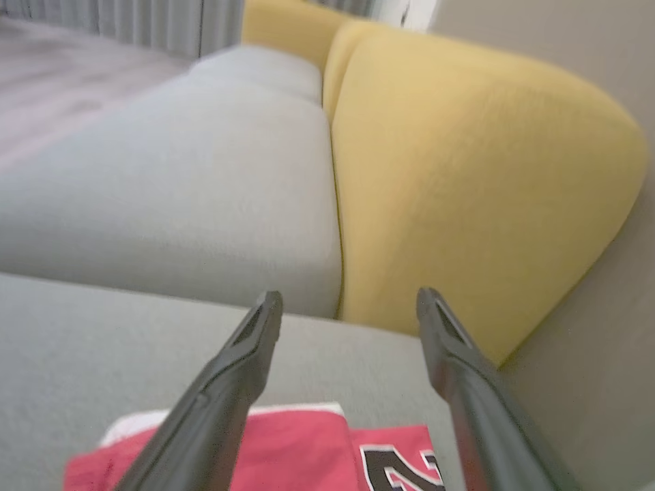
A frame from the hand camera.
Find a red garment. Give the pixel, then the depth in centimetres. (Use "absent" if it's out of view.)

(289,453), 18.4 cm

